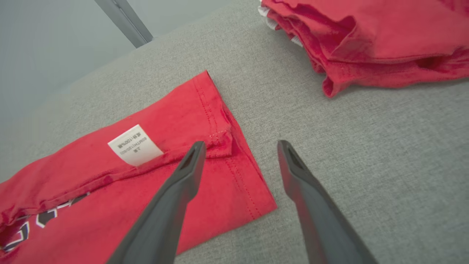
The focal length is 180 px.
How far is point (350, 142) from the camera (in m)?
0.135
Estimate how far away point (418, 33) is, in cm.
12.7
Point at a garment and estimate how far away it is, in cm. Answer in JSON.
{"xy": [109, 190], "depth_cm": 16.2}
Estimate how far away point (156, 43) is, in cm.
31.9
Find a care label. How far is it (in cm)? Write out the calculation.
Pixel: (135, 145)
Opposite edges: (122, 134), (147, 161)
Size in the image = sqrt((147 - 122)^2 + (161 - 134)^2) = 37 px
Actual size: about 3.0 cm
Distance = focal length * actual size / size in the image = 180 * 3.0 / 37 = 14.6 cm
